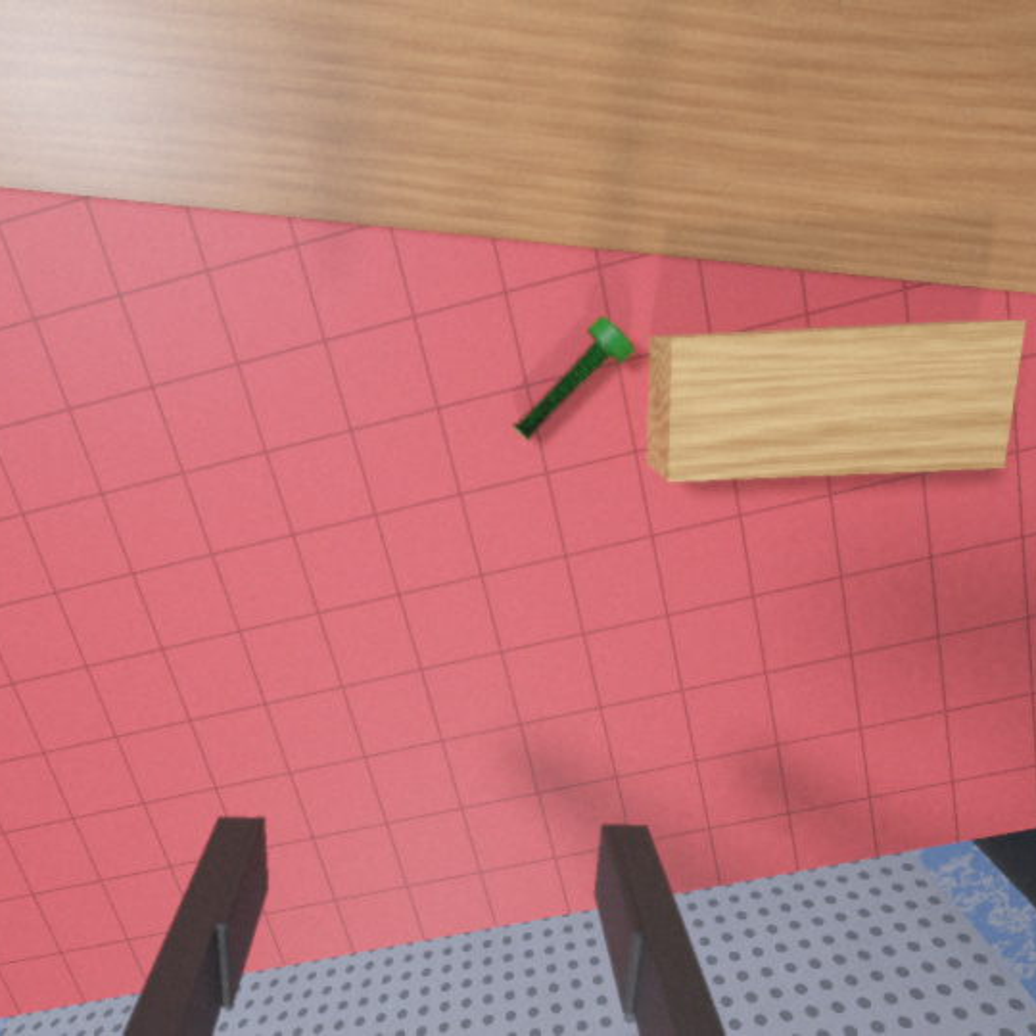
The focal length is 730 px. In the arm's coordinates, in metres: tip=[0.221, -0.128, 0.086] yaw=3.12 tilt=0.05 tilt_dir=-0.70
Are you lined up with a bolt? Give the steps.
Bolt: pixel (576, 375)
Going straight down, the gripper lands at: (451, 642)
Gap right in the image ≈ 0.027 m
Gap up in the image ≈ 0.074 m
Image right, in the arm's axes = (cos(yaw), sin(yaw)) = (cos(3.12), sin(3.12)) = (-1.000, 0.022)
Image up, in the arm's axes = (-sin(yaw), cos(yaw)) = (-0.022, -1.000)
Move = gap right × image right + gap up × image up = 0.027 × (-1.000, 0.022) + 0.074 × (-0.022, -1.000) = (-0.029, -0.073) m
New position = tip + move = (0.221, -0.128) + (-0.029, -0.073) = (0.192, -0.201) m
Distance to move = √((-0.029)² + (-0.073)²) = 0.079 m
Lined up (within 0.02 m)? 0.079 ≥ 0.02, so no
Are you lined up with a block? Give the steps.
Block: pixel (831, 400)
Going straight down, the gripper lands at: (451, 642)
Gap right in the image ≈ 0.080 m
Gap up in the image ≈ 0.071 m
Image right, in the arm's axes = (cos(yaw), sin(yaw)) = (cos(3.12), sin(3.12)) = (-1.000, 0.022)
Image up, in the arm's axes = (-sin(yaw), cos(yaw)) = (-0.022, -1.000)
Move = gap right × image right + gap up × image up = 0.080 × (-1.000, 0.022) + 0.071 × (-0.022, -1.000) = (-0.082, -0.069) m
New position = tip + move = (0.221, -0.128) + (-0.082, -0.069) = (0.139, -0.197) m
Distance to move = √((-0.082)² + (-0.069)²) = 0.107 m
Lined up (within 0.02 m)? 0.107 ≥ 0.02, so no
